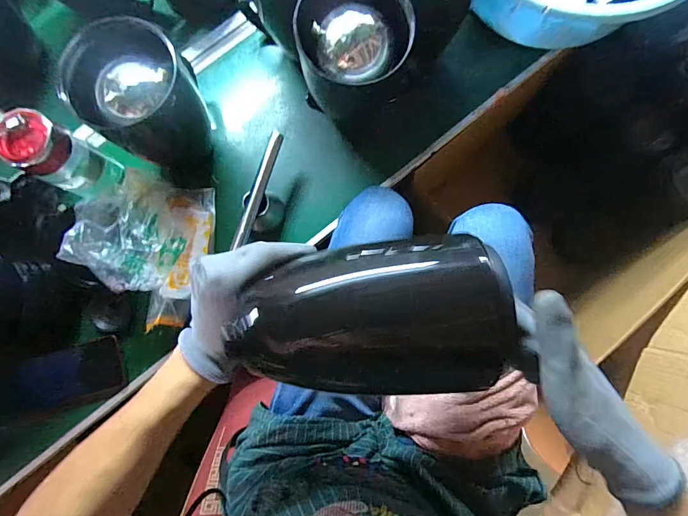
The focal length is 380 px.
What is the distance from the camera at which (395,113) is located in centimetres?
59.4

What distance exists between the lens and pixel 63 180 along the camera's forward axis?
1.620 feet

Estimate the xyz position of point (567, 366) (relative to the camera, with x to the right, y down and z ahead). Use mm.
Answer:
(149, 72, 254)

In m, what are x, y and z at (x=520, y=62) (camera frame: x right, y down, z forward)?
(0.287, -0.318, 0.624)

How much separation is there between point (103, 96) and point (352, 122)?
1.060ft

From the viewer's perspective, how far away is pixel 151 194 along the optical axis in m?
0.51

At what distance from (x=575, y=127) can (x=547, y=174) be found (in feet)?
0.38

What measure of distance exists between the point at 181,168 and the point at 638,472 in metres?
0.57

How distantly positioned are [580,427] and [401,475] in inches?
9.52

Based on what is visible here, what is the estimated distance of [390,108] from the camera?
58.9 cm

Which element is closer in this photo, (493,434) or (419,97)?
(493,434)

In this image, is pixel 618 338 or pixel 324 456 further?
pixel 618 338

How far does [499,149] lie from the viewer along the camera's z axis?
3.156 feet

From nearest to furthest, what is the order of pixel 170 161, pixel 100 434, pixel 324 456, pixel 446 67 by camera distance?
1. pixel 100 434
2. pixel 324 456
3. pixel 170 161
4. pixel 446 67

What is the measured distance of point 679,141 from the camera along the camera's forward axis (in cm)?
72.6

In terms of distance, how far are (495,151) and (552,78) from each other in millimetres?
192

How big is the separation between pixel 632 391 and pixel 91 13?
1.05 m

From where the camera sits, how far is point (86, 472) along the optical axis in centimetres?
29.7

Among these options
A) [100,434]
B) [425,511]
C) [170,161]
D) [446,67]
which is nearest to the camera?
[100,434]

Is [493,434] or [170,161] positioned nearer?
[493,434]

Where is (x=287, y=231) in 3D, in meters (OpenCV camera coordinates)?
(-0.086, -0.041, 0.586)

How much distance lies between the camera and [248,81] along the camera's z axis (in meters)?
0.65

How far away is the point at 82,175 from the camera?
511 millimetres
